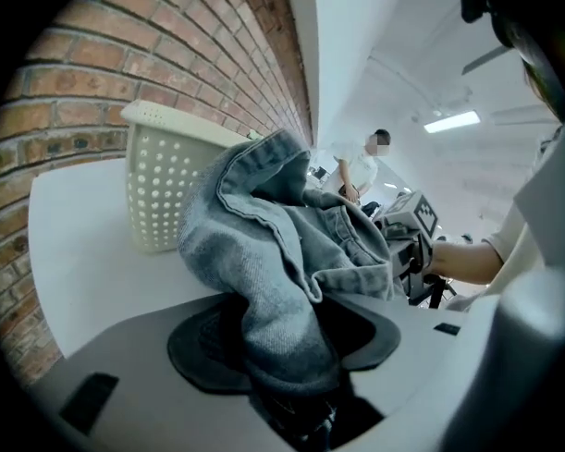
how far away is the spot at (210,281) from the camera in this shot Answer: About 0.076 meters.
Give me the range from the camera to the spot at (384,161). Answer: About 2.786 meters.
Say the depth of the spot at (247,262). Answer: About 0.068 meters.
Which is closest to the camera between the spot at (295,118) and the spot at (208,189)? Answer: The spot at (208,189).
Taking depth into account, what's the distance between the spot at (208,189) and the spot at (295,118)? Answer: About 1.375 meters.
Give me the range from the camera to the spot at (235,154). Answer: About 0.094 meters.
